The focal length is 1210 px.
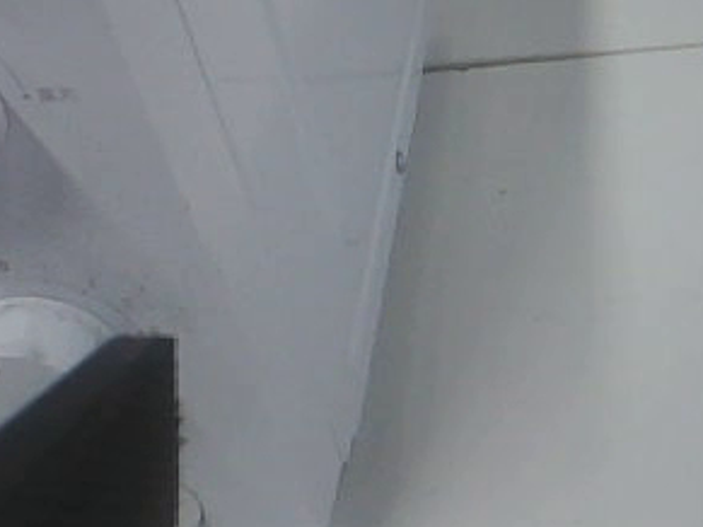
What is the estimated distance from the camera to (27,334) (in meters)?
0.283

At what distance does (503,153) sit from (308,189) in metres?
0.157

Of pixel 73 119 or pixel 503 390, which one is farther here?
pixel 503 390

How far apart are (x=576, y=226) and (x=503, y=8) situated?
0.151 metres

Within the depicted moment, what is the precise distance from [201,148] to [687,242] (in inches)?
8.54

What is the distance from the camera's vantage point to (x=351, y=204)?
386mm

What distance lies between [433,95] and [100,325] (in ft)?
0.841

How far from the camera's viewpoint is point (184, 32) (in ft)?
0.860

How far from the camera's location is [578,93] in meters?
0.495

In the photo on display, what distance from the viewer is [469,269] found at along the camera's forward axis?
0.438 metres

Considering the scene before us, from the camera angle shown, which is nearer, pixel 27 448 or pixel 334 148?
pixel 27 448

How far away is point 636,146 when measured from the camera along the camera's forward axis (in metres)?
0.464

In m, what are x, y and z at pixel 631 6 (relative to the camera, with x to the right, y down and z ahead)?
(0.127, -0.116, 0.529)

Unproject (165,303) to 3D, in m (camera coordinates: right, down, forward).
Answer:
(-0.042, 0.008, 0.285)

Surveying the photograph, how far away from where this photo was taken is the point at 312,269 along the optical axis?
0.345 m

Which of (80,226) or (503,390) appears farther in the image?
(503,390)

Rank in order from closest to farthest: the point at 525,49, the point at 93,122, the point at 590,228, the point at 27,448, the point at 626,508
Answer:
the point at 27,448, the point at 93,122, the point at 626,508, the point at 590,228, the point at 525,49

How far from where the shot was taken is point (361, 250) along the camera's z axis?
396 mm

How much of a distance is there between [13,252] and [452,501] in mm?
158

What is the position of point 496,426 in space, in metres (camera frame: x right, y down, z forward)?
(0.046, 0.051, 0.388)

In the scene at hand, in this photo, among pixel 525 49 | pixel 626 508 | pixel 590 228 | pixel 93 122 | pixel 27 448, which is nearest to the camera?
pixel 27 448

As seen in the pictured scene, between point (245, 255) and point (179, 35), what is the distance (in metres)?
0.058

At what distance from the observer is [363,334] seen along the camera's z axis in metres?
0.395
